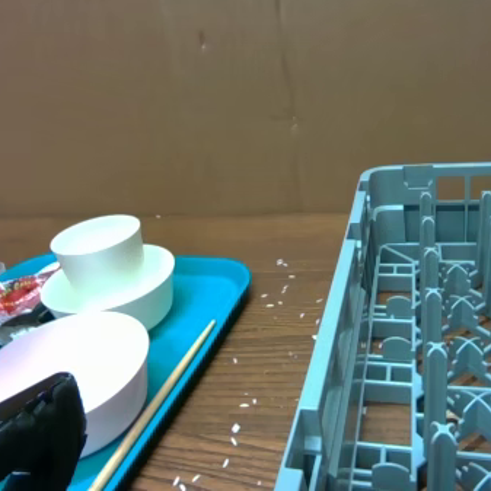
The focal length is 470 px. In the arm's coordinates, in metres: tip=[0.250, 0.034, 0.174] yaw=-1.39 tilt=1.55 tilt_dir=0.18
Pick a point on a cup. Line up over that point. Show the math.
Cup: at (95, 244)
Spot straight below the gripper: below the image
Offset right in the image: about -0.193 m
Offset up in the image: about 0.285 m
Image right, in the arm's axes = (cos(yaw), sin(yaw)) = (cos(-1.39), sin(-1.39)) = (0.180, -0.984)
Image up, in the arm's axes = (-sin(yaw), cos(yaw)) = (0.984, 0.180)
Move = offset right * image right + offset up * image up = -0.193 * (0.180, -0.984) + 0.285 * (0.984, 0.180) = (0.246, 0.241) m
New position = tip + move = (0.250, 0.034) + (0.246, 0.241) = (0.496, 0.275) m
Distance to move = sqrt(0.246^2 + 0.241^2) = 0.344 m
Lined up before moving (within 0.02 m)? 0.344 >= 0.02, so no
